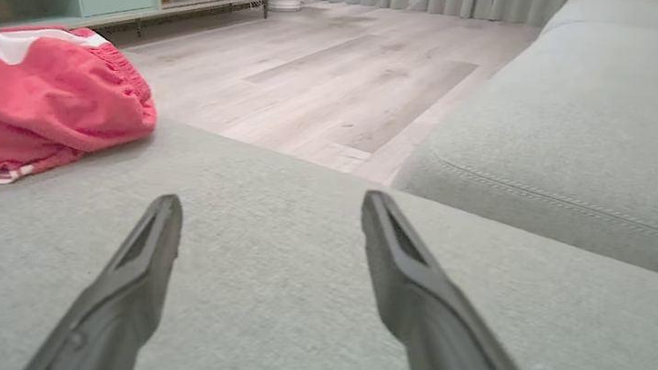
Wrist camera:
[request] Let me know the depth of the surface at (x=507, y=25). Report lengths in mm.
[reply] 3188 mm
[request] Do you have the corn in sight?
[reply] no
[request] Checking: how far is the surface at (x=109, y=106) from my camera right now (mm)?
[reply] 348 mm
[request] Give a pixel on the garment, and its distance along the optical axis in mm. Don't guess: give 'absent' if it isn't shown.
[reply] (x=10, y=104), 304 mm
